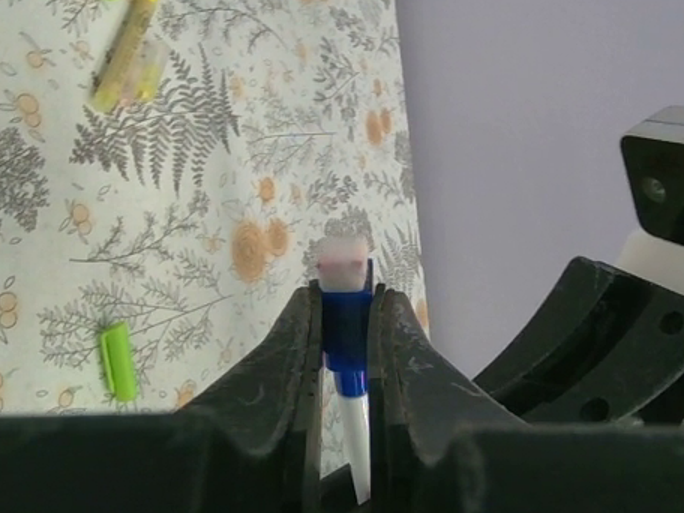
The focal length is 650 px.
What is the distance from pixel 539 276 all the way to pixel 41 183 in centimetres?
60.5

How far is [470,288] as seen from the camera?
2.679 ft

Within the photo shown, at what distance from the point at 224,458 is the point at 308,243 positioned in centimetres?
51.7

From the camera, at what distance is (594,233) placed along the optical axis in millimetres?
747

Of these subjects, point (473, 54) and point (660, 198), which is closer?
point (660, 198)

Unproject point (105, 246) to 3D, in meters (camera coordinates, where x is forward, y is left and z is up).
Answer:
(0.355, 0.128, 0.006)

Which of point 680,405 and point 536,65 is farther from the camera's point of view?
point 536,65

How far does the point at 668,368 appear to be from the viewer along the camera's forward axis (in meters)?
0.173

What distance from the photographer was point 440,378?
91 mm

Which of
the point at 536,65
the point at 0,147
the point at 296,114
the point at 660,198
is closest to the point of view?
the point at 660,198

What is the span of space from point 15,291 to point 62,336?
35mm

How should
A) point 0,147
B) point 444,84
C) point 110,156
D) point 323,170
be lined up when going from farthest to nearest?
point 444,84 > point 323,170 > point 110,156 > point 0,147

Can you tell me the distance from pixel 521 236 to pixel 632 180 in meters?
0.577

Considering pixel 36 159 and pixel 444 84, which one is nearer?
pixel 36 159

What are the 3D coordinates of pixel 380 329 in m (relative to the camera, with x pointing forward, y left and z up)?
(0.113, -0.007, -0.012)

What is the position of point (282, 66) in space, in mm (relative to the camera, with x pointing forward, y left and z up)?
(534, 49, 159)

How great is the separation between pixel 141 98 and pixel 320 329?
0.315m

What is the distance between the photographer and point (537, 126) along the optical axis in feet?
2.490

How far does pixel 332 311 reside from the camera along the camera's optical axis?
0.402 feet

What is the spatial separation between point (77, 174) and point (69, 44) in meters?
0.070

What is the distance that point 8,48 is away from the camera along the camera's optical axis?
0.307 metres

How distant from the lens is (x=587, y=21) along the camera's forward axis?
72.2 centimetres

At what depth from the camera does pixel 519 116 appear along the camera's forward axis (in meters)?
0.766
